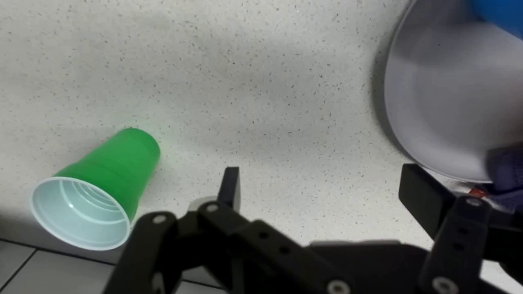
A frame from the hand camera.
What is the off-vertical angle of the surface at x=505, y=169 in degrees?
Roughly 82°.
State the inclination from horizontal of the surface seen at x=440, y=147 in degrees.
Roughly 12°.
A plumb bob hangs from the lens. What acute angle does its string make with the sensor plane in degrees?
Roughly 57°.
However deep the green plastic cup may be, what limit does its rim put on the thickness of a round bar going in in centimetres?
Roughly 9cm.
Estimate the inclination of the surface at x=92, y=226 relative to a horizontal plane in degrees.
Roughly 66°.
